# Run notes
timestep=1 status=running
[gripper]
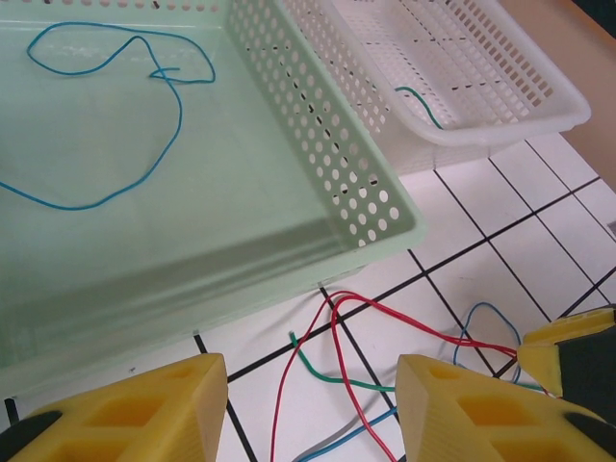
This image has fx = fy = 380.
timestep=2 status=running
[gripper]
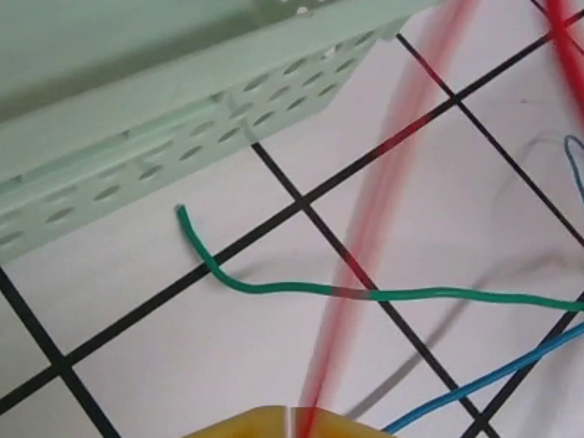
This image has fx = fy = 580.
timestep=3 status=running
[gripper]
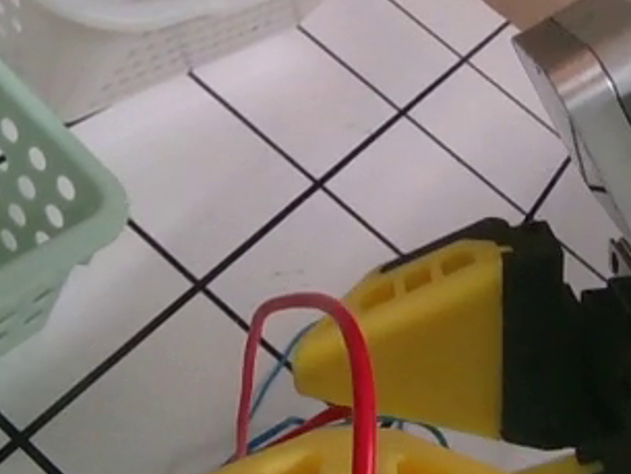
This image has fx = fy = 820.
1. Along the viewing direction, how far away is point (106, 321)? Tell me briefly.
It's roughly 33.3 centimetres from the lens.
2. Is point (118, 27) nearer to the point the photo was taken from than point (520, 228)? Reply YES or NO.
NO.
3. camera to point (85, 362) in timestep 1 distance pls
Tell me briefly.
The depth is 15.0 centimetres.
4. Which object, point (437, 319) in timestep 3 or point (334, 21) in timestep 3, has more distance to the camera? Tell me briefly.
The farther one is point (334, 21) in timestep 3.
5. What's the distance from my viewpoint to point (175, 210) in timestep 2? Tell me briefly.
19.9 centimetres or so.
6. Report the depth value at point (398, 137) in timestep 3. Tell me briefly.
Roughly 48.4 centimetres.
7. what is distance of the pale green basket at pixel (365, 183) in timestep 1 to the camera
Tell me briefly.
I'd say 28.3 centimetres.
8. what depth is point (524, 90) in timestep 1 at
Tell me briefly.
Estimated at 43.2 centimetres.
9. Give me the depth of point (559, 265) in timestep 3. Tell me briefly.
Somewhere near 20.8 centimetres.
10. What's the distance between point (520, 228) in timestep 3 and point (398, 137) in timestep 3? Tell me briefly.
That's roughly 27.1 centimetres.
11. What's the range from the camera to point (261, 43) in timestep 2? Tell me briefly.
Depth: 13.3 centimetres.
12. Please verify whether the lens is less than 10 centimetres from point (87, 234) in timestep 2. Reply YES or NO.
NO.
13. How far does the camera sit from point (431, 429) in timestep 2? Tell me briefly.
Point (431, 429) in timestep 2 sits about 19.6 centimetres away.
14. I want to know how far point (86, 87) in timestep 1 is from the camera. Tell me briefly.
The camera is 31.3 centimetres from point (86, 87) in timestep 1.
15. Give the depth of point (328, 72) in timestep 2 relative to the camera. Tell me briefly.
19.4 centimetres or so.
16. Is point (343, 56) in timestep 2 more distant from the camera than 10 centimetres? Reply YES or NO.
YES.
